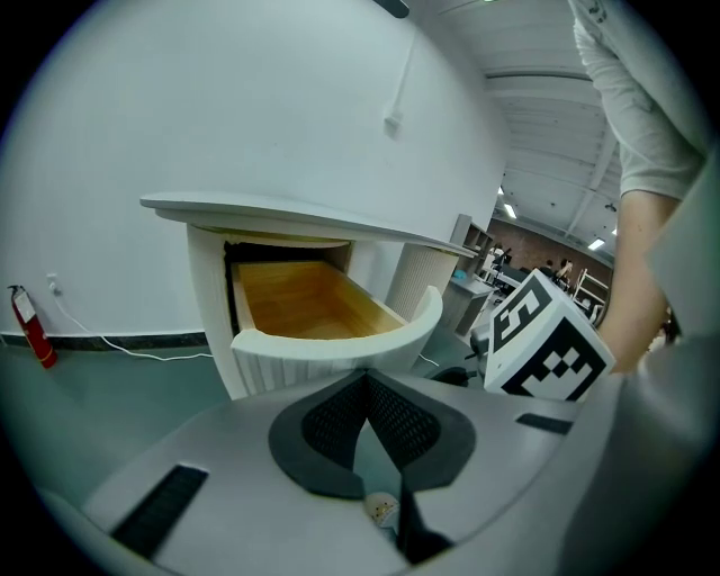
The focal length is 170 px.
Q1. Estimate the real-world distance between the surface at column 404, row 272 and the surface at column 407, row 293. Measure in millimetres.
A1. Around 102 mm

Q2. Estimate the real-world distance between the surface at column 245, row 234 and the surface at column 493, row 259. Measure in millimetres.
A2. Around 4330 mm

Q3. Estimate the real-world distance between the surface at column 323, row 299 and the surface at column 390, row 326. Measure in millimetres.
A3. Around 197 mm

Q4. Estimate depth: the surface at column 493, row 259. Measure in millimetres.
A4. Around 3179 mm

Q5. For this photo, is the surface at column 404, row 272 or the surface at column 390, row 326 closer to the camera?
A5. The surface at column 390, row 326

